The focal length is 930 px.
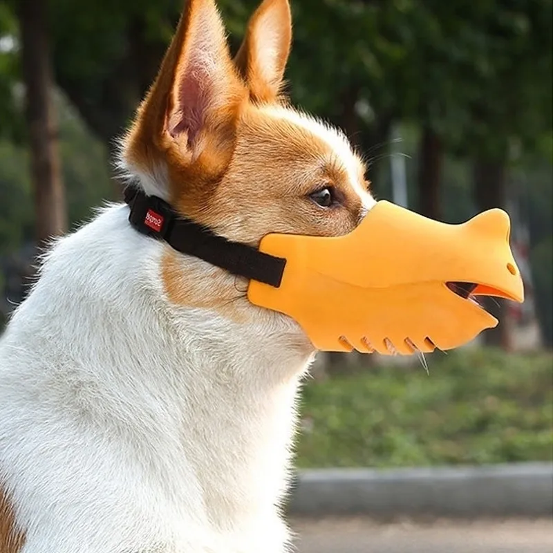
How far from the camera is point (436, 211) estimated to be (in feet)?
47.8

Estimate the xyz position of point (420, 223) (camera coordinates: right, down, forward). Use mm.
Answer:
(343, -126, 2225)

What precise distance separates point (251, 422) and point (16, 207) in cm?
4170

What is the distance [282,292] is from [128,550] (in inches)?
26.5

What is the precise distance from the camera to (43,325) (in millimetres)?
2189

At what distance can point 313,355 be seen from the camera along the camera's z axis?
7.64ft

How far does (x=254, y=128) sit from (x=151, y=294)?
19.7 inches

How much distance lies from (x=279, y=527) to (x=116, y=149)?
3.61 ft

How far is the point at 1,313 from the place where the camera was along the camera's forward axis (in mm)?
14820

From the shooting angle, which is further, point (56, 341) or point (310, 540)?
point (310, 540)

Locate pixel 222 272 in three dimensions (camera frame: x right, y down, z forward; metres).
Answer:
(-0.13, -0.01, 2.18)

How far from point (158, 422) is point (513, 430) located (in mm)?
6028

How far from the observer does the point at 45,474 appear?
6.70 ft

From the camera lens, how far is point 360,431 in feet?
26.0

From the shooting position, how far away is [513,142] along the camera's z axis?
14938 millimetres

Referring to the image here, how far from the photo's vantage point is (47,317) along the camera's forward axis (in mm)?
2188

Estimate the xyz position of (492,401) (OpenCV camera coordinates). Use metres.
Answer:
(2.07, 1.20, 8.95)

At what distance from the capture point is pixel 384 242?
2.21 metres

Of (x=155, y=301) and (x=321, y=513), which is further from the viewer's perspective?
(x=321, y=513)

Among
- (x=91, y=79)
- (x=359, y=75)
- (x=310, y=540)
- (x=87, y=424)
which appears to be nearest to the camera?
(x=87, y=424)

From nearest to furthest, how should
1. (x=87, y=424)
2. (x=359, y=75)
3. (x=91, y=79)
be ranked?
(x=87, y=424) → (x=359, y=75) → (x=91, y=79)

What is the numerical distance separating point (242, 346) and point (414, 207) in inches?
912

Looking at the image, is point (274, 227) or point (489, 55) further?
point (489, 55)
